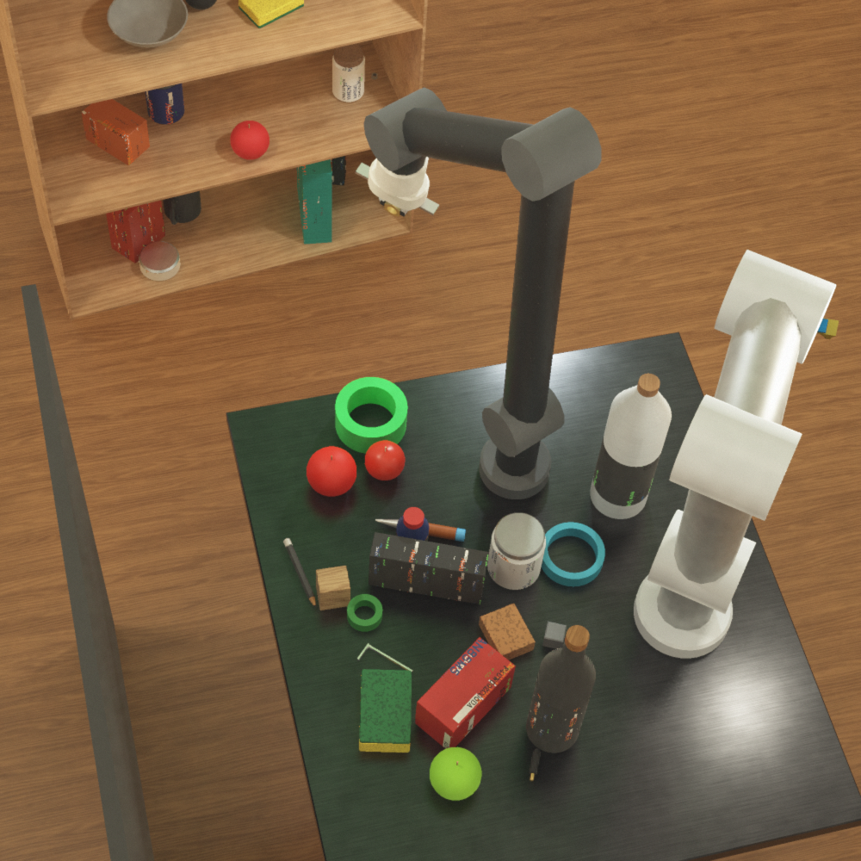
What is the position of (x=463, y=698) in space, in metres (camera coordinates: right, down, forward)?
(0.046, 0.373, 2.449)

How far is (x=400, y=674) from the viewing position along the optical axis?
8.214ft

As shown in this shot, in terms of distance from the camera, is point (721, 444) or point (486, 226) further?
point (486, 226)

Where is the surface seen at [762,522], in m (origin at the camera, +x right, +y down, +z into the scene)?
(0.657, 0.181, 3.487)

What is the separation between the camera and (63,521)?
221.5 cm

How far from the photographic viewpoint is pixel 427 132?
2326mm

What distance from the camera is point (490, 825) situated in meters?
2.431

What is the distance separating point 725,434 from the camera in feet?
6.509

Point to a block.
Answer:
[554,635]

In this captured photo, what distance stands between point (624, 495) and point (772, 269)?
22.28 inches

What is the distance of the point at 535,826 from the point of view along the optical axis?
243.3 centimetres

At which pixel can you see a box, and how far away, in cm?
(507, 632), 255.9 cm

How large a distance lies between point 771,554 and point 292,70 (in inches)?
54.65

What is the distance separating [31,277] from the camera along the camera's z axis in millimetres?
3718

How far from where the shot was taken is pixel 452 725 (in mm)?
2427

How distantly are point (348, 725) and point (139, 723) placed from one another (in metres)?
0.817

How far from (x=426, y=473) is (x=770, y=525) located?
3.352ft

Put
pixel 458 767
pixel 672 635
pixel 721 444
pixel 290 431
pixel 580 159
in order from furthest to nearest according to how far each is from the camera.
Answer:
pixel 290 431 > pixel 672 635 > pixel 458 767 > pixel 580 159 > pixel 721 444

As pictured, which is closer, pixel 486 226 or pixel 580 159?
pixel 580 159
